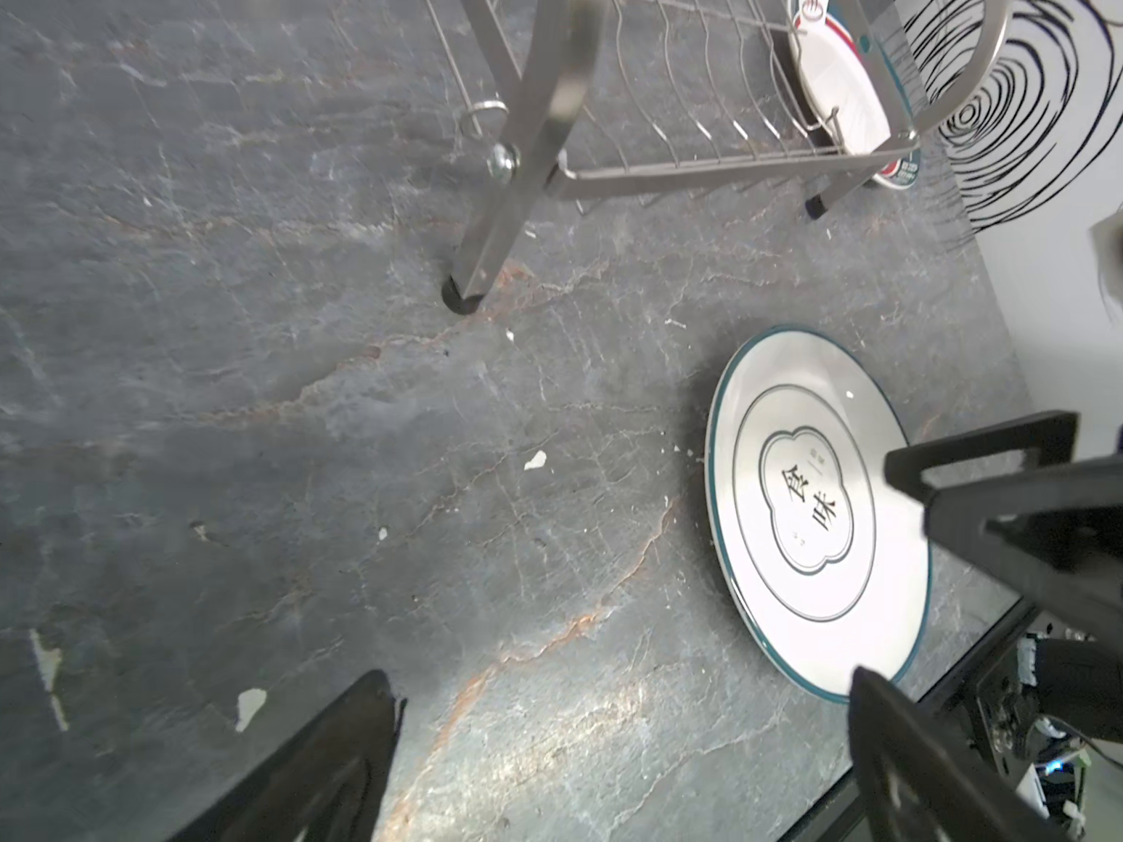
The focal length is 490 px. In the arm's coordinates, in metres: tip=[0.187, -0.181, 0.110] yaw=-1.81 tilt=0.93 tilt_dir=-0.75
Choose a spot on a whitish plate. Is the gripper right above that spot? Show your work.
Whitish plate: pixel (819, 535)
Where the gripper would land: (459, 642)
Offset right in the picture ≈ 0.216 m
Offset up in the picture ≈ 0.043 m
Picture right, in the arm's axes = (cos(yaw), sin(yaw)) = (cos(-1.81), sin(-1.81)) = (-0.237, -0.972)
Picture up, in the arm's axes = (-sin(yaw), cos(yaw)) = (0.972, -0.237)
Move = offset right · picture right + offset up · picture up = 0.216 · (-0.237, -0.972) + 0.043 · (0.972, -0.237) = (-0.009, -0.220) m
Goal = tip + move = (0.187, -0.181) + (-0.009, -0.220) = (0.178, -0.401) m
Length of the move = √((-0.009)² + (-0.220)²) = 0.220 m
Lined up (within 0.02 m)? 0.220 ≥ 0.02, so no
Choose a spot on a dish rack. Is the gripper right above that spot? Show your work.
Dish rack: pixel (645, 99)
Where the gripper would land: (459, 642)
Offset right in the picture ≈ 0.089 m
Offset up in the picture ≈ 0.292 m
Picture right, in the arm's axes = (cos(yaw), sin(yaw)) = (cos(-1.81), sin(-1.81)) = (-0.237, -0.972)
Picture up, in the arm's axes = (-sin(yaw), cos(yaw)) = (0.972, -0.237)
Move = offset right · picture right + offset up · picture up = 0.089 · (-0.237, -0.972) + 0.292 · (0.972, -0.237) = (0.263, -0.156) m
Goal = tip + move = (0.187, -0.181) + (0.263, -0.156) = (0.450, -0.337) m
Length of the move = √(0.263² + (-0.156)²) = 0.306 m
Lined up (within 0.02 m)? 0.306 ≥ 0.02, so no
